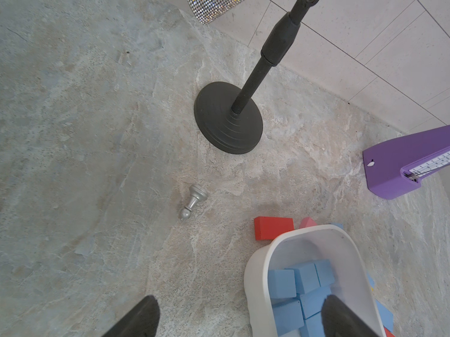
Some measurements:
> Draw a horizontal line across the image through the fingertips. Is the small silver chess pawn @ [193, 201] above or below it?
above
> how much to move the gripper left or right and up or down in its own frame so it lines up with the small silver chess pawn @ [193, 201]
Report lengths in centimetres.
5.6 centimetres left and 3.1 centimetres down
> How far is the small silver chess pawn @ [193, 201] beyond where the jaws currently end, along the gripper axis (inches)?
approximately 5.5 inches
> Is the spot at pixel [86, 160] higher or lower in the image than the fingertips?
higher
